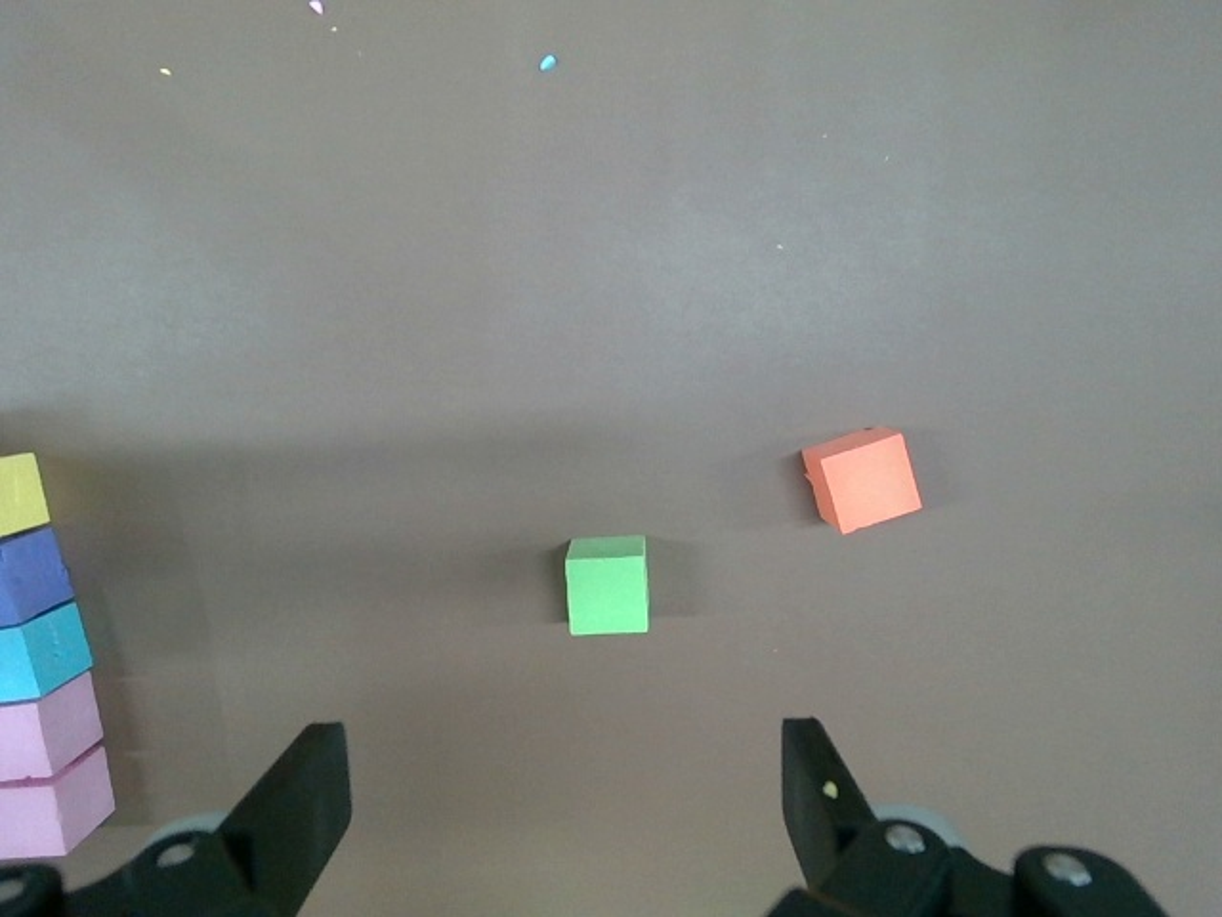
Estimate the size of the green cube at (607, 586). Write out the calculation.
True span ≈ 7.5 cm
Edge pixels: (605, 537), (609, 632)
Span in the image = √((609 - 605)² + (632 - 537)²) = 95 px
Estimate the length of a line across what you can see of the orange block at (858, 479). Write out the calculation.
True span ≈ 7.1 cm
Edge pixels: (815, 494), (909, 463)
Span in the image = √((909 - 815)² + (494 - 463)²) = 99 px
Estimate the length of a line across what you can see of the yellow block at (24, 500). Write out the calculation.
True span ≈ 6.0 cm
Edge pixels: (24, 455), (24, 530)
Span in the image = 530 - 455 = 75 px
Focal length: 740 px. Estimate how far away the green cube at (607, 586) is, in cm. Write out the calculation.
Depth = focal length × true span / span in the image = 740 × 7.5 / 95 = 58.4 cm
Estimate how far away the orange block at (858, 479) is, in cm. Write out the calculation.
Depth = focal length × true span / span in the image = 740 × 7.1 / 99 = 53.1 cm
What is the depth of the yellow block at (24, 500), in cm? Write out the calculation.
Depth = focal length × true span / span in the image = 740 × 6.0 / 75 = 59.2 cm
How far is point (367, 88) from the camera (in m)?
0.554
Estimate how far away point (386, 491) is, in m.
0.603
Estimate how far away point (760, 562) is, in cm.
60.7
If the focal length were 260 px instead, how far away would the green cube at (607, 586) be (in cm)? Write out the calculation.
Depth = focal length × true span / span in the image = 260 × 7.5 / 95 = 20.5 cm
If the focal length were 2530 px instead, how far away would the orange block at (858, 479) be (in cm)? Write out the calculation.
Depth = focal length × true span / span in the image = 2530 × 7.1 / 99 = 181.4 cm
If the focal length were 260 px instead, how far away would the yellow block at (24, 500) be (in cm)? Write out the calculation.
Depth = focal length × true span / span in the image = 260 × 6.0 / 75 = 20.8 cm
